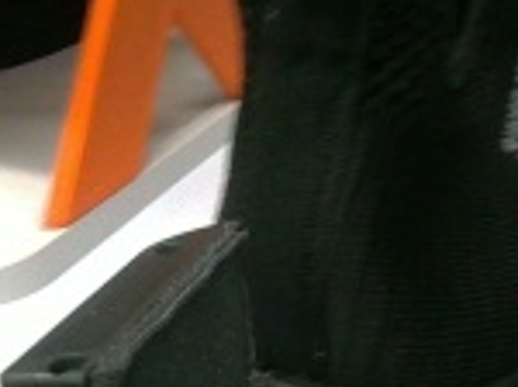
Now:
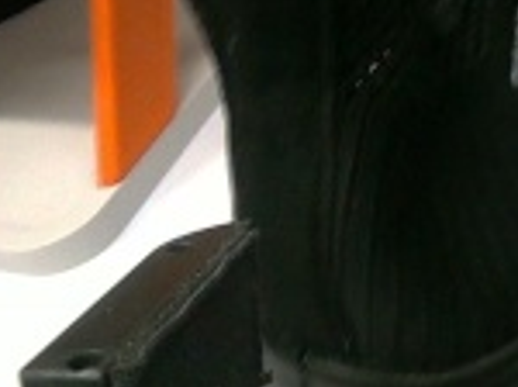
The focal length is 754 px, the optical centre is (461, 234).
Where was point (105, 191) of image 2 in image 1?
[51, 233]
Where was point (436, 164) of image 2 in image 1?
[435, 192]
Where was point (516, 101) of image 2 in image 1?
[509, 162]
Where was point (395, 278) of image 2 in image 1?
[381, 292]
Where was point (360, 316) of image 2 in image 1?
[338, 328]
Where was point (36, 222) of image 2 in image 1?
out of view
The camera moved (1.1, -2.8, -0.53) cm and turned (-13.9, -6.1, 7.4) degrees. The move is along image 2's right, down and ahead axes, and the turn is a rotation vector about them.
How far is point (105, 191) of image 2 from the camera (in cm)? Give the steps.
Match in image 1: (51, 233)
Lens distortion: small
Corrected for the turn = (51, 233) rotated by (13.9, 6.1, -7.4) degrees = (134, 99)
Shift in y = 99 - 191 = -92 px
Pixels from centre = 99 - 234 = -135 px
Depth = (focal length * move down - pixels from centre * move ahead) / shift = (754 * (-2.8) - (-135) * (-0.53)) / (-92) = (-2111.2 - 71.55) / (-92) = -2182.75 / (-92) = 23.7 cm
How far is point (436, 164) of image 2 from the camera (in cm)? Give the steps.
Match in image 1: (435, 192)
Lens distortion: small
Corrected for the turn = (435, 192) rotated by (13.9, 6.1, -7.4) degrees = (499, 1)
Shift in y = 1 - 164 = -163 px
Pixels from centre = 1 - 234 = -233 px
Depth = (focal length * move down - pixels from centre * move ahead) / shift = (754 * (-2.8) - (-233) * (-0.53)) / (-163) = (-2111.2 - 123.49) / (-163) = -2234.69 / (-163) = 13.7 cm
